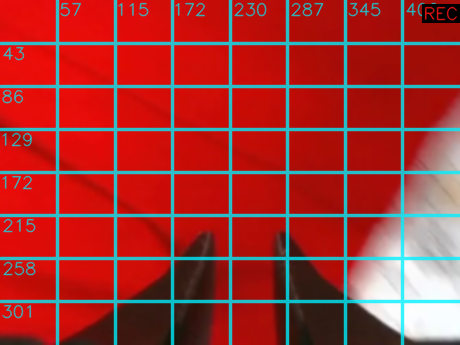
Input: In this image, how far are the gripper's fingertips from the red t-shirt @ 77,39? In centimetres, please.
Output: 11.1 centimetres
